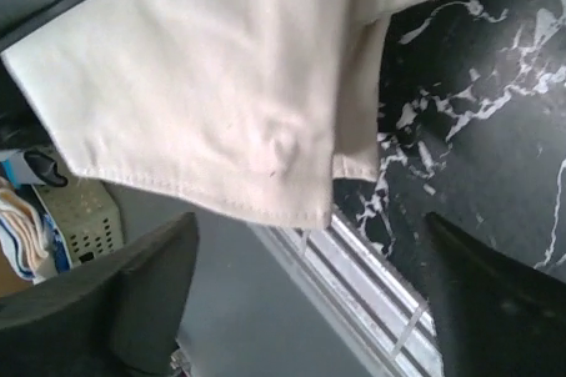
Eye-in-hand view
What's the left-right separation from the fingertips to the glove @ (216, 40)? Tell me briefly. 3.0 cm left, approximately.
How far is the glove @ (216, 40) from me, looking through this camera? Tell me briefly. Roughly 15.8 cm.
